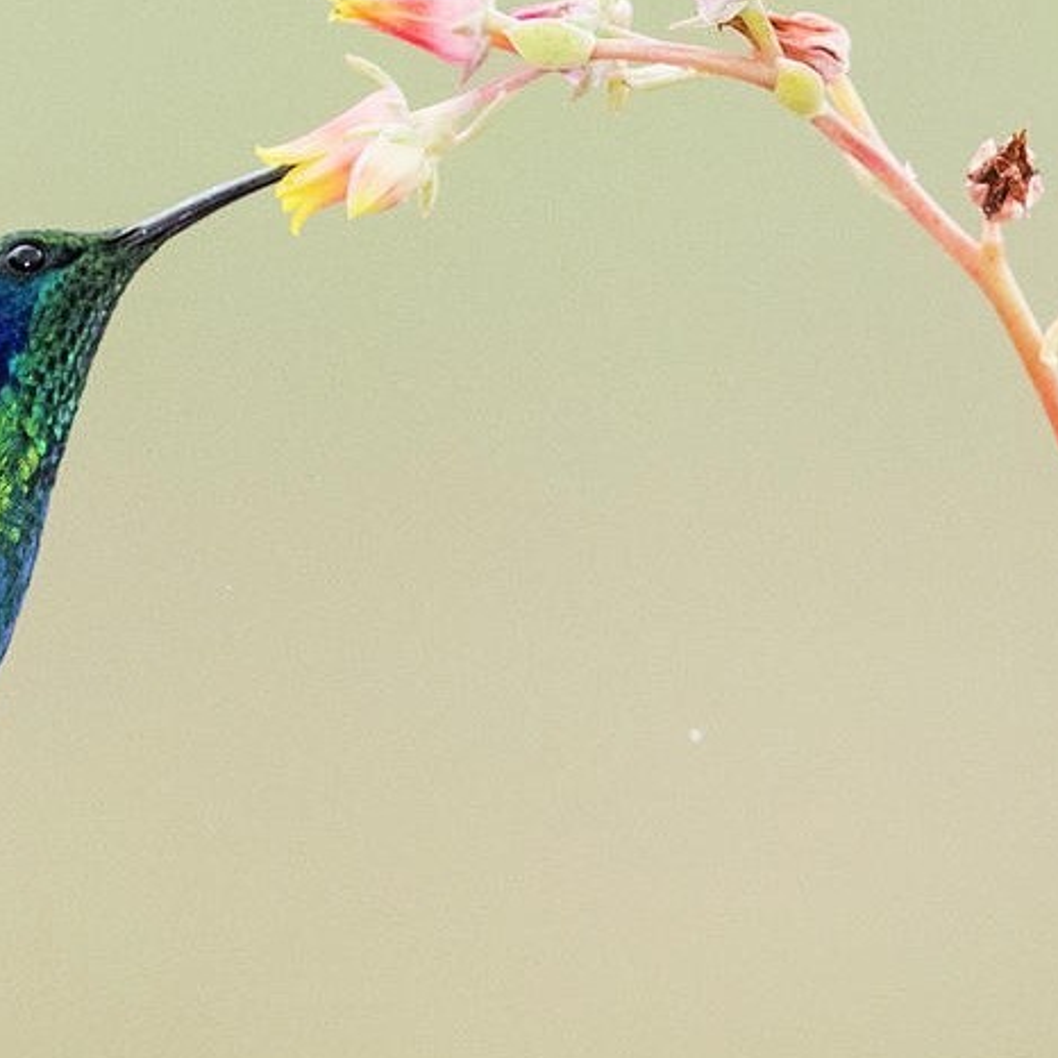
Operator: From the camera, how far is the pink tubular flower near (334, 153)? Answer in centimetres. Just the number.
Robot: 26.4
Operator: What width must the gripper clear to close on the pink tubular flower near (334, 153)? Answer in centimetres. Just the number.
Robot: 0.8
